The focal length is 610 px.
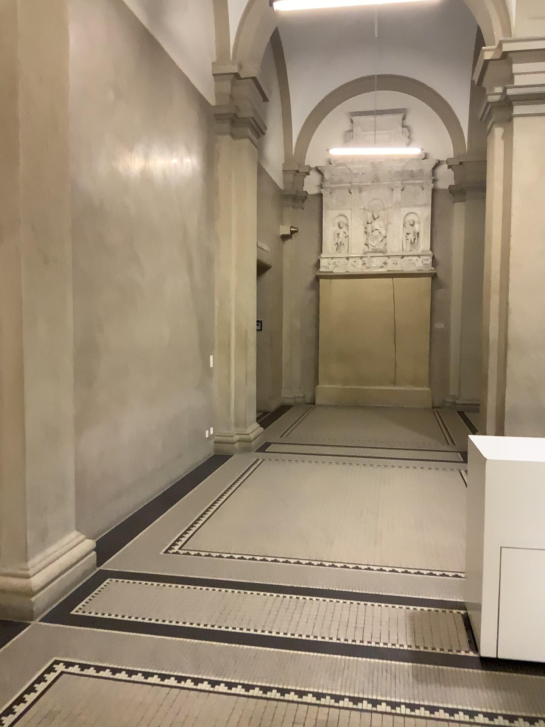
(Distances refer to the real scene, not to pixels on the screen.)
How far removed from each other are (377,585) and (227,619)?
1001mm

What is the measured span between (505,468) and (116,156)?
3710 mm

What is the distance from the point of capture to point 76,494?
4.23m

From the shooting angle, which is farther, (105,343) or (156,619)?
(105,343)

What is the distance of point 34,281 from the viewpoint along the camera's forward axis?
3365 mm

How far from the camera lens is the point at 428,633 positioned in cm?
320

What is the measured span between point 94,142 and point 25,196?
1332 millimetres

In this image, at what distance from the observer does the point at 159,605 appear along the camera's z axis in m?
3.50

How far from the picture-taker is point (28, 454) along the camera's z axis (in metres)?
3.43

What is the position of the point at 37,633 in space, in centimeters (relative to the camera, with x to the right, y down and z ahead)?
(-122, 144, 315)

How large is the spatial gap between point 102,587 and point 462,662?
2.10 meters

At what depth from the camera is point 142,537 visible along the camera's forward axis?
4590mm

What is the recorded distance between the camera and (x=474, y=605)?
3.48 m

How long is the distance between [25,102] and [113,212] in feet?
4.49

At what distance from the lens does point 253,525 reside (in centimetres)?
482

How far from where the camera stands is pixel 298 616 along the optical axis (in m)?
3.37

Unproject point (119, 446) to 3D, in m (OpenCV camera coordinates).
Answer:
(-1.22, 0.73, 4.88)

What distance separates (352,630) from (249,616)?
568 millimetres

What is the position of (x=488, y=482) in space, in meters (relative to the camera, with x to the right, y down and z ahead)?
(1.03, 0.60, 2.88)
